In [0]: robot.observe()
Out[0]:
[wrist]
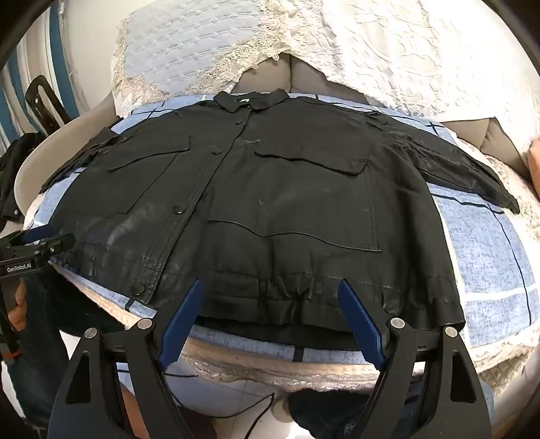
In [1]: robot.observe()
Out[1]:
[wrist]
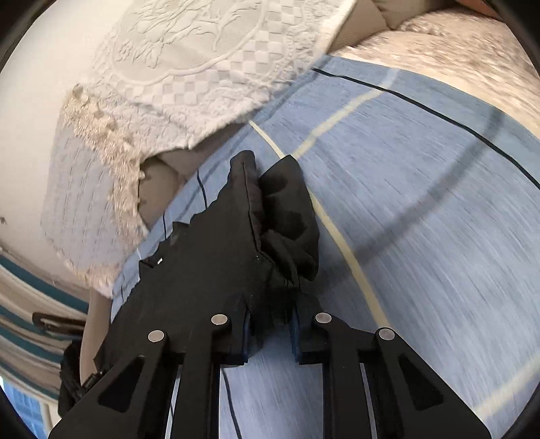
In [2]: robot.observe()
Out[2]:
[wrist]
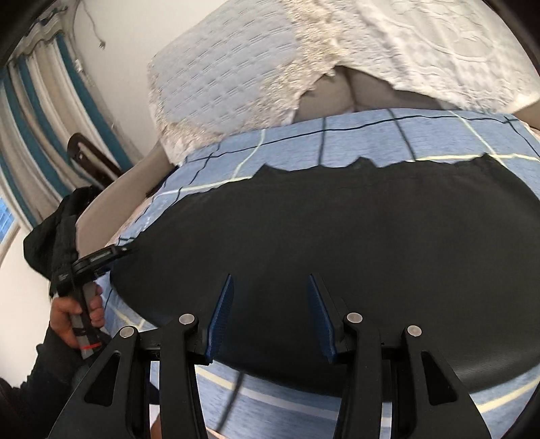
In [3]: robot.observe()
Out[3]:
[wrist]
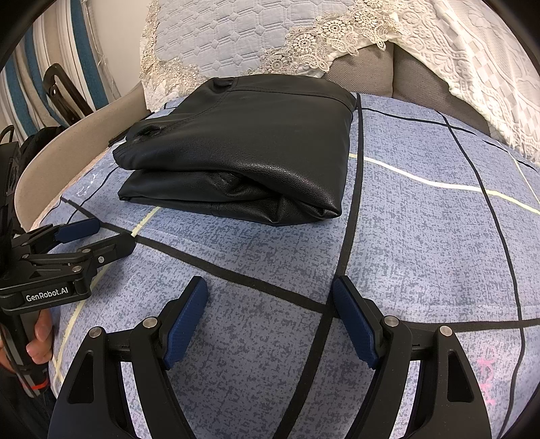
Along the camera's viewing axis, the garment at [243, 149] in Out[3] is 4.9 inches out.
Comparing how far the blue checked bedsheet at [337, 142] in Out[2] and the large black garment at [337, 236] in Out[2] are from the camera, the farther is the blue checked bedsheet.
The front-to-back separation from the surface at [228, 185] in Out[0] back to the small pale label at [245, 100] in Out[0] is 9.4 inches.
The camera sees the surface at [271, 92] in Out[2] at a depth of 18.2 inches.
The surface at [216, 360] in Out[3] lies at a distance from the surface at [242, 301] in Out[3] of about 1.4 inches.
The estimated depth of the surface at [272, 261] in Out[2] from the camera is 8.0 inches.
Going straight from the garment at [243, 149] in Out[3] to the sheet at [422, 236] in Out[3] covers 5.6 inches.
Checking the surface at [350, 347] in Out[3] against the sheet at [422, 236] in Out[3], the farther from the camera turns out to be the sheet at [422, 236] in Out[3].
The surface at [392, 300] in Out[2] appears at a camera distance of 4.9 inches.
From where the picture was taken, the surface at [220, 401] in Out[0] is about 16.9 inches away.
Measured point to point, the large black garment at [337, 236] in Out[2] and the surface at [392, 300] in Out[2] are 3.4 inches apart.
